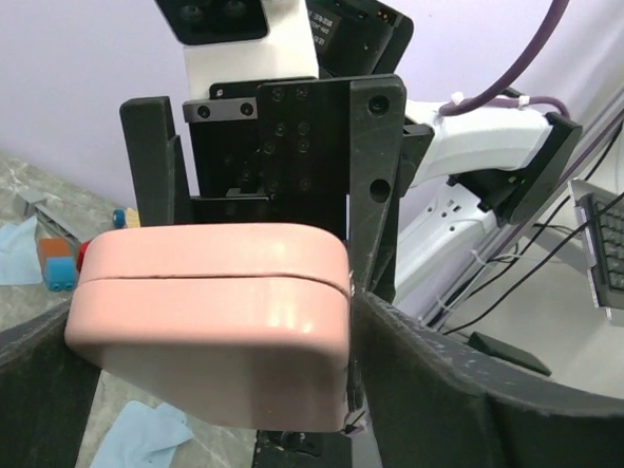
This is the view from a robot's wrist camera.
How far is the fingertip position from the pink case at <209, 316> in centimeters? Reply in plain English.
From the fingertips, the distance to the pink case at <209, 316> comes to 5.2 centimeters.

